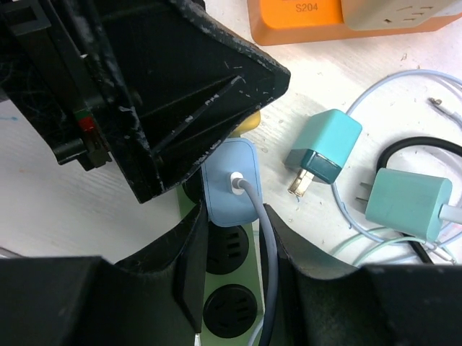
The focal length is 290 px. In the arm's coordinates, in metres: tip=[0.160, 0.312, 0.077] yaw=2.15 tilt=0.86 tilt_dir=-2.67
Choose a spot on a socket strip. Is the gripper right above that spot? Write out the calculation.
Socket strip: at (229, 285)
Spot straight below the gripper: (234, 211)
Error right in the picture ≈ 0.002 m
Error up in the picture ≈ -0.054 m
Picture right, in the arm's axes = (cos(yaw), sin(yaw)) = (cos(2.15), sin(2.15)) = (-0.547, 0.837)
Picture up, in the arm's axes = (-sin(yaw), cos(yaw)) = (-0.837, -0.547)
Move = error right × picture right + error up × picture up = 0.002 × (-0.547, 0.837) + (-0.054) × (-0.837, -0.547) = (0.044, 0.031) m
Target = tip + move = (0.160, 0.312) + (0.044, 0.031) = (0.204, 0.343) m
Distance to move = √(0.044² + 0.031²) = 0.054 m
Lined up (within 0.02 m)? 0.054 ≥ 0.02, so no
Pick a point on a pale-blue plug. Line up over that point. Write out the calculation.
Pale-blue plug: at (229, 180)
Spot straight below the gripper: (234, 211)
Error right in the picture ≈ -0.003 m
Error up in the picture ≈ 0.017 m
Picture right, in the arm's axes = (cos(yaw), sin(yaw)) = (cos(2.15), sin(2.15)) = (-0.547, 0.837)
Picture up, in the arm's axes = (-sin(yaw), cos(yaw)) = (-0.837, -0.547)
Move = error right × picture right + error up × picture up = -0.003 × (-0.547, 0.837) + 0.017 × (-0.837, -0.547) = (-0.013, -0.012) m
Target = tip + move = (0.160, 0.312) + (-0.013, -0.012) = (0.147, 0.300) m
Distance to move = √((-0.013)² + (-0.012)²) = 0.018 m
Lined up before moving (within 0.02 m)? 0.018 < 0.02, so yes
